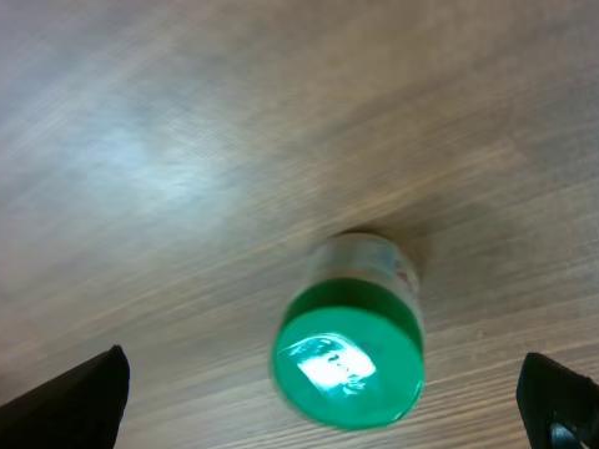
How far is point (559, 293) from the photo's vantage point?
22.0 cm

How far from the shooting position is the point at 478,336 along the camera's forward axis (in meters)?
0.241

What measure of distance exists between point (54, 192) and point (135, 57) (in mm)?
110

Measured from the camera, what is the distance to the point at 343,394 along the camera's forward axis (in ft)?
0.408

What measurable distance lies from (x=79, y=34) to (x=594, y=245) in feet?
1.007

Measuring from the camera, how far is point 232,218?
0.825 feet

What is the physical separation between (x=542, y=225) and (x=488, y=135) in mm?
58

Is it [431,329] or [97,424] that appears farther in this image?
[431,329]

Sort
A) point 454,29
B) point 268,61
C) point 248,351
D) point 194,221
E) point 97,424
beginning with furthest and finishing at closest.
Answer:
point 248,351, point 194,221, point 268,61, point 454,29, point 97,424

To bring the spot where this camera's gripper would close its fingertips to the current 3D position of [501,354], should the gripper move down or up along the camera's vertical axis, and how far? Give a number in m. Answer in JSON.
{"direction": "down", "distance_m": 0.046}

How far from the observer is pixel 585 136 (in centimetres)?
19.0

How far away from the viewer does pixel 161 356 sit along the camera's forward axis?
0.305 m

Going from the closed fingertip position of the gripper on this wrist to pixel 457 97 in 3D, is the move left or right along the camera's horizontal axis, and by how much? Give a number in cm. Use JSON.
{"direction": "right", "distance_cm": 7.4}

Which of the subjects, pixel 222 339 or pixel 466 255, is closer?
pixel 466 255

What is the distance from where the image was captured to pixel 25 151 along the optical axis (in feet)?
0.882

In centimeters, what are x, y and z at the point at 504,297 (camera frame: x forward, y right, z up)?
(22.9, 12.0, -4.3)

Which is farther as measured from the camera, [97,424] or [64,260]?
[64,260]

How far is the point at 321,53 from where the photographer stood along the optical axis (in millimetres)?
207

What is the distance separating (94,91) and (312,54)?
13.2 centimetres

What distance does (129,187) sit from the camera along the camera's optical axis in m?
0.261

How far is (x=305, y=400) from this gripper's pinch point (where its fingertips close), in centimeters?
4.1

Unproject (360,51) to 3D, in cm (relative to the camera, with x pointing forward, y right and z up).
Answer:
(20.2, 3.1, 8.7)

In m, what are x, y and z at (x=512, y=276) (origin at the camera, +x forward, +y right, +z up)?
(0.223, 0.121, -0.030)

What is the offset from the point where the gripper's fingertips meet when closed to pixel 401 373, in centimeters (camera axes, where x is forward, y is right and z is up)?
(2.4, 2.5, -1.0)

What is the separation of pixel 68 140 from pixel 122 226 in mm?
62

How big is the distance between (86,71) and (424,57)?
7.48 inches

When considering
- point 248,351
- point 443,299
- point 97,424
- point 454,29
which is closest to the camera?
point 97,424
